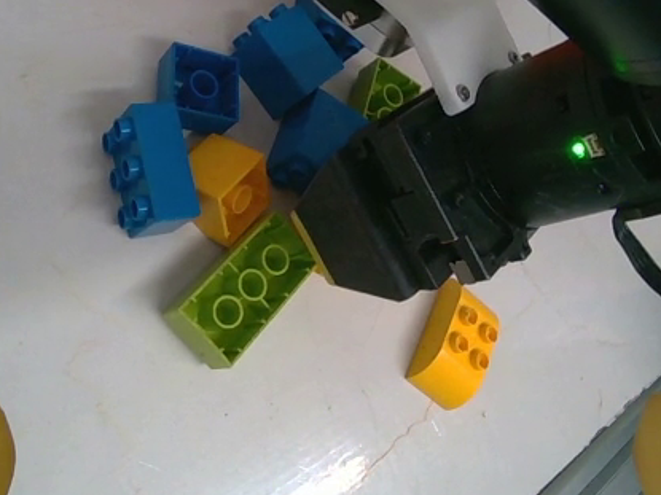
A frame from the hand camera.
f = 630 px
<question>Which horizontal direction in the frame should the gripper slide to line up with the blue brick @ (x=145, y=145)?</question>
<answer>Left</answer>
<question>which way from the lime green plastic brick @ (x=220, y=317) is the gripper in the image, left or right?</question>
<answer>Right</answer>
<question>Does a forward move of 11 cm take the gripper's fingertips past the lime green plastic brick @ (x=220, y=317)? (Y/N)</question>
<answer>N</answer>
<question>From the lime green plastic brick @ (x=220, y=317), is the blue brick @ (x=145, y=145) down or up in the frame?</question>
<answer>Up</answer>
